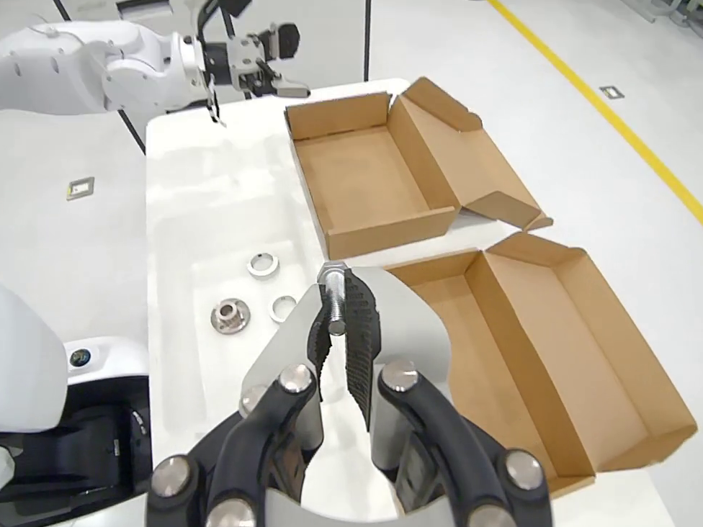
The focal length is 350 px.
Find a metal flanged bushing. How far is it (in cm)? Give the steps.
Pixel: (228, 315)
Endpoints: (215, 328), (245, 304)
Size in the image = √((245 − 215)² + (328 − 304)²) = 38 px
Actual size ≈ 5.4 cm
Depth = focal length × actual size / size in the image = 350 × 5.4 / 38 = 49.7 cm
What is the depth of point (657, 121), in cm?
191.3
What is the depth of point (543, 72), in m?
2.11
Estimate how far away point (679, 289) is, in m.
1.38
